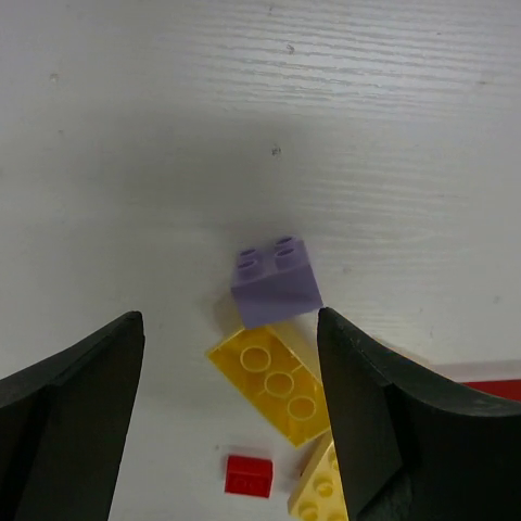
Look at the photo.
(1) Picture a shutter sliding up over the image from the bottom. Which gets covered first: the yellow lego located at [270, 364] or the small red lego located at [249, 474]?
Solution: the small red lego
(2) If a scanner read this picture from top to bottom, which of the yellow lego located at [270, 364] or the small red lego located at [249, 474] would get scanned first?
Solution: the yellow lego
